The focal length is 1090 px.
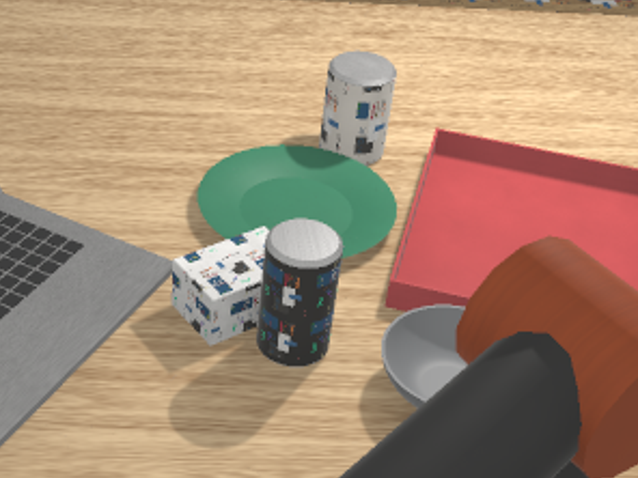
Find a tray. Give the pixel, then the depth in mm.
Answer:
[524,205], 1208 mm

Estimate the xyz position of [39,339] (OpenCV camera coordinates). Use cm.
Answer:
(-24.7, 8.9, 95.1)

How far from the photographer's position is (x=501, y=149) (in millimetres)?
1256

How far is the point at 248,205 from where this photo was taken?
1.156 meters

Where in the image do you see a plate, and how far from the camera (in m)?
(298, 192), 1.184 m

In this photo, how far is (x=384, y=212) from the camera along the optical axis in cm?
115.3

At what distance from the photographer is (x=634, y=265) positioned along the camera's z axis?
114.1cm

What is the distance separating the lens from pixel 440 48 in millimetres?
1491

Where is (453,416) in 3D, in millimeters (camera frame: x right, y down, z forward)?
(54, 72, 443)

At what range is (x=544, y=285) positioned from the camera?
0.488m

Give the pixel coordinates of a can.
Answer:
(298, 291)

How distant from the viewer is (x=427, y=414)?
17.70 inches

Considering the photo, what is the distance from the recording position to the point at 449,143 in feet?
4.153
